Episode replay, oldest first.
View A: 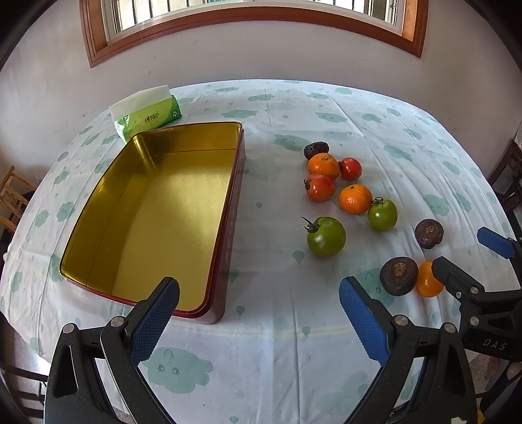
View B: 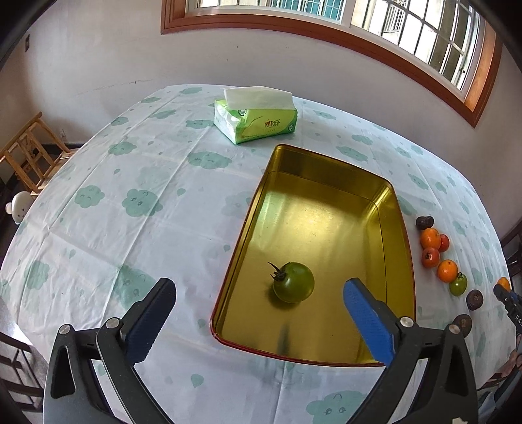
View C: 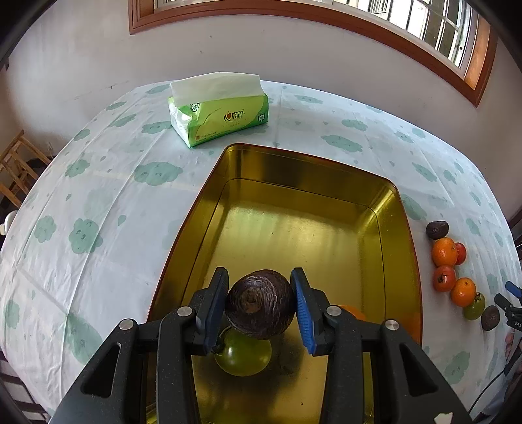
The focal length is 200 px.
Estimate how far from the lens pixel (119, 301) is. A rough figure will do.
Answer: approx. 0.13 m
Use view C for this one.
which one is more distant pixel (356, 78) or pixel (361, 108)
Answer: pixel (356, 78)
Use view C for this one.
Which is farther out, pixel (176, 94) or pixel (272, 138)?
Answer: pixel (272, 138)
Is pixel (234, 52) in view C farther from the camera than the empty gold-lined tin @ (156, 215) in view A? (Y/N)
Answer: Y
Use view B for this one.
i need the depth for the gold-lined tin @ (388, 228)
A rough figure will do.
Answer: approx. 0.23 m
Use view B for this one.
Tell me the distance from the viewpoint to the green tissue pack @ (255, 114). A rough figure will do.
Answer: approx. 0.30 m
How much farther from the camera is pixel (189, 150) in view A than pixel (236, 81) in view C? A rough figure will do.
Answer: 0.05 m
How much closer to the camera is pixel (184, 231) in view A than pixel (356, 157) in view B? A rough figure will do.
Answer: 0.15 m
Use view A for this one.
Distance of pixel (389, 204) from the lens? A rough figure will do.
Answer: approx. 0.18 m
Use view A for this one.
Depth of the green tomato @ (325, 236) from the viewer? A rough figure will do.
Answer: approx. 0.17 m
